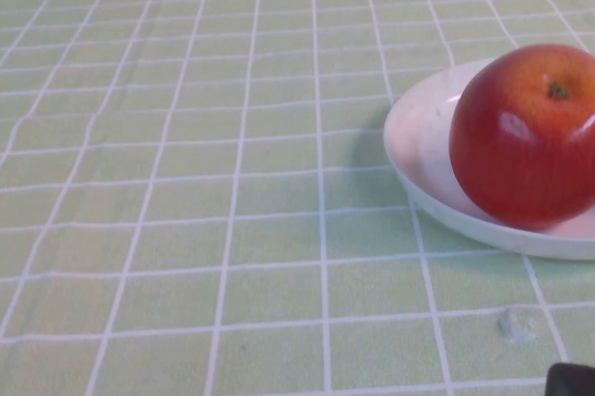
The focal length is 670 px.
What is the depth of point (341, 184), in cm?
37.3
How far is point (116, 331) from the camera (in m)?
0.299
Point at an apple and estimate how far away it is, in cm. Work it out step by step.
Pixel: (541, 130)
Endpoints: (491, 62), (588, 208)
Size in the image = sqrt((588 - 491)**2 + (208 - 62)**2) = 175 px
Actual size ~ 7.8 cm
Distance = focal length * actual size / size in the image = 670 * 7.8 / 175 = 29.9 cm
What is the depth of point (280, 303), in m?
0.306
